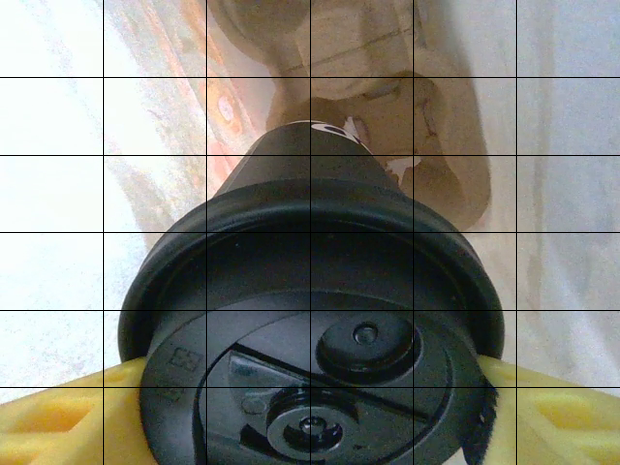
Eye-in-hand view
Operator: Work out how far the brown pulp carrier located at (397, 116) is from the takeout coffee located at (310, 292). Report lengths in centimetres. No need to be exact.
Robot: 16 centimetres
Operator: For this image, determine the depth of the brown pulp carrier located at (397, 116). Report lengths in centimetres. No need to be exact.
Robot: 19 centimetres
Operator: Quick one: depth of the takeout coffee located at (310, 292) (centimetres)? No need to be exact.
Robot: 6 centimetres
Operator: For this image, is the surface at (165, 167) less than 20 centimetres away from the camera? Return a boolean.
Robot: false
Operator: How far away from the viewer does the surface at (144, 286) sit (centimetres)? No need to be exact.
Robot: 8 centimetres
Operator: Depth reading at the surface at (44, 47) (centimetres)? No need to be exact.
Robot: 22 centimetres
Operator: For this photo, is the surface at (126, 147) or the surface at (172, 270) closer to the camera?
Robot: the surface at (172, 270)
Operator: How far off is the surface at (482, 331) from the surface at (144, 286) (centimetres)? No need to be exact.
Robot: 7 centimetres
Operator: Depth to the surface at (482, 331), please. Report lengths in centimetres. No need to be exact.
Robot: 8 centimetres
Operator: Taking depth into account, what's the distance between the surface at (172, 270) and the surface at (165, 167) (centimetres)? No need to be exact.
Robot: 20 centimetres
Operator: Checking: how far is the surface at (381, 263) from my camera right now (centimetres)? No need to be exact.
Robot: 7 centimetres
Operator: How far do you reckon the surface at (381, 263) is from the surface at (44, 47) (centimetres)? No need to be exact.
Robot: 26 centimetres
